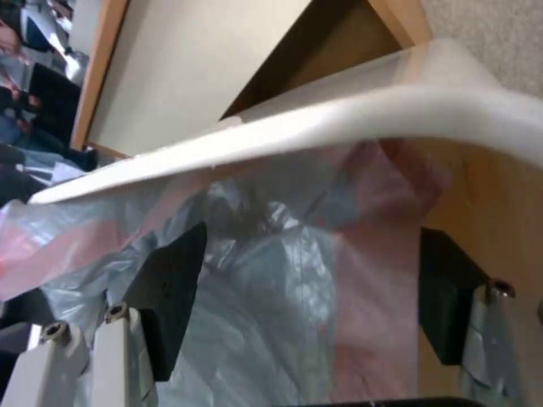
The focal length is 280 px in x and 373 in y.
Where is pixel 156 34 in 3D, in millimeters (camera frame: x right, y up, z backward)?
(-128, 142, -304)

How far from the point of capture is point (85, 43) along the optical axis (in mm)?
909

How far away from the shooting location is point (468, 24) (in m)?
0.435

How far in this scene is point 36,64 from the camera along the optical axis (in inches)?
98.80

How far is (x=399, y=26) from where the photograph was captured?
33.7 centimetres

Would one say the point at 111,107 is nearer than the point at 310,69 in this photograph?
Yes

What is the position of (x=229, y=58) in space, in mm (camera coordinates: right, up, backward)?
(-54, 137, -343)

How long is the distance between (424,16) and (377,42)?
90 mm

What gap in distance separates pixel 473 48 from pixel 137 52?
1.578 ft

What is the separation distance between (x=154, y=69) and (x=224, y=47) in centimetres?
8.9

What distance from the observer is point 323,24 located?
0.583 metres

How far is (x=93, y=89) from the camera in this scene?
329 millimetres

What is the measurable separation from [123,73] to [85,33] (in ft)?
2.481

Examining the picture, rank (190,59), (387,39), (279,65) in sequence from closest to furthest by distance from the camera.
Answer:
(190,59)
(387,39)
(279,65)

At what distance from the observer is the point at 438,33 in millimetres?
468

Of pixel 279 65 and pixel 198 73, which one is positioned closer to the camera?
pixel 198 73

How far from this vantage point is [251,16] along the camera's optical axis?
305mm

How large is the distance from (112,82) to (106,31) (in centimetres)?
7.2

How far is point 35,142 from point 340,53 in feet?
10.394

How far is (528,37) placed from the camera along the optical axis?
1.235 ft

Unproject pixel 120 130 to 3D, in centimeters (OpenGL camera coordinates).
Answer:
(-22.3, 8.3, -40.3)

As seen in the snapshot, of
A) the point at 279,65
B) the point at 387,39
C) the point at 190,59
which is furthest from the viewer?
the point at 279,65
